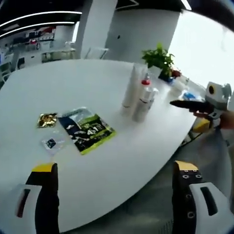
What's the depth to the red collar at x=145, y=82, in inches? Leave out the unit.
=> 13.2
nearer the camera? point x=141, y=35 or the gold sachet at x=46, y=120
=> gold sachet at x=46, y=120
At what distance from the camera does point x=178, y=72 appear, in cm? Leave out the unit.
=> 117.6
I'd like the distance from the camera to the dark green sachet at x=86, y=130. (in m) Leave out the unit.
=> 0.281
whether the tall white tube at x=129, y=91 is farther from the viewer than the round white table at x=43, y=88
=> no
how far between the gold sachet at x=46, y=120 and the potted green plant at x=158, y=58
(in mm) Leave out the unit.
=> 1066
